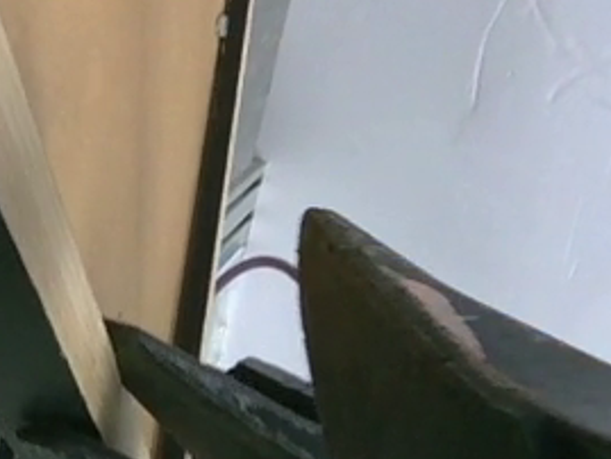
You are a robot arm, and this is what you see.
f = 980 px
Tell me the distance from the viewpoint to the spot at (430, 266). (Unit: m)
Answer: It's 0.781 meters away.
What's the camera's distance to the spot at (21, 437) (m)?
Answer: The camera is 0.169 meters from the spot at (21, 437).
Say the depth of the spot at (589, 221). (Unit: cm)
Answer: Maybe 74.3 centimeters.
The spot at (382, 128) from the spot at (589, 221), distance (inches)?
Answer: Approximately 6.0 inches.
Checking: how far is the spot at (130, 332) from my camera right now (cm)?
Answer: I'd say 17.4 centimeters.
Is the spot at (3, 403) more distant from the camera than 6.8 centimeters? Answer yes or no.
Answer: Yes
